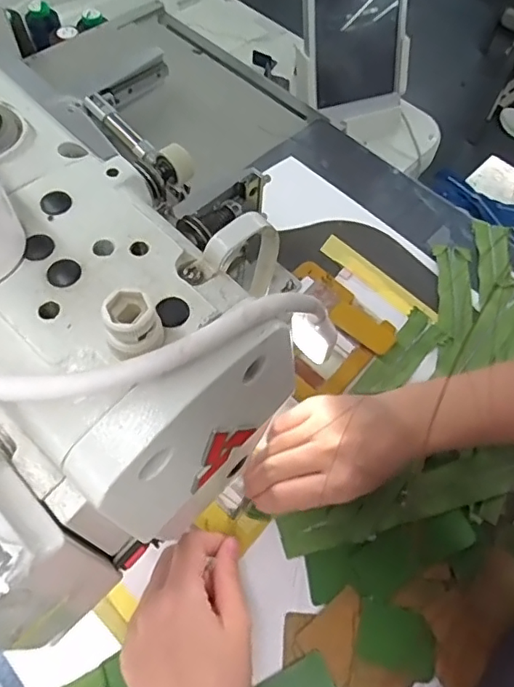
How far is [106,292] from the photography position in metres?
0.21

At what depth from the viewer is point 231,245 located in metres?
0.22

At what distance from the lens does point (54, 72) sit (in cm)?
62.3

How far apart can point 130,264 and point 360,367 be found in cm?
30.2

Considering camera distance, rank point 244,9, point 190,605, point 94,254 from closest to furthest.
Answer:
point 94,254 → point 190,605 → point 244,9

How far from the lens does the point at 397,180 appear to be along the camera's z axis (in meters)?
0.59

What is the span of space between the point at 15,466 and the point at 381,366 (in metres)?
0.34

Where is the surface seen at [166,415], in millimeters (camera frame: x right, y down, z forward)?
(-31, 24, 191)

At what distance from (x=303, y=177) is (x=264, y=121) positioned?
0.319 ft

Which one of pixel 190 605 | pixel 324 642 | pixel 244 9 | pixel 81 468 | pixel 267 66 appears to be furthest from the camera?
pixel 244 9

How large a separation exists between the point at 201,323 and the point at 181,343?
0.064ft

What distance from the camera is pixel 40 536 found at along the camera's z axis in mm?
188

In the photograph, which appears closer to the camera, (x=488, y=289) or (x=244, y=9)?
(x=488, y=289)

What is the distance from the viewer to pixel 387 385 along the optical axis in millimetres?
474

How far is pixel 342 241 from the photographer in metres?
0.54

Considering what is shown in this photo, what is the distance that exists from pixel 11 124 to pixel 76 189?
5.2 centimetres

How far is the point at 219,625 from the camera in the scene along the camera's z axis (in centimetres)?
33.9

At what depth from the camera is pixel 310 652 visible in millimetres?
390

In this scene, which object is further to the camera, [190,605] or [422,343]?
[422,343]

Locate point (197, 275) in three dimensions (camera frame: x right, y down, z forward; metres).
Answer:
(-0.024, -0.028, 0.218)

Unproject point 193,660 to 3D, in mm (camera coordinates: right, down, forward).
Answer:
(-33, 168, 321)

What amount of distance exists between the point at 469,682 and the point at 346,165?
0.47m

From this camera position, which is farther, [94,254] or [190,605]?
[190,605]
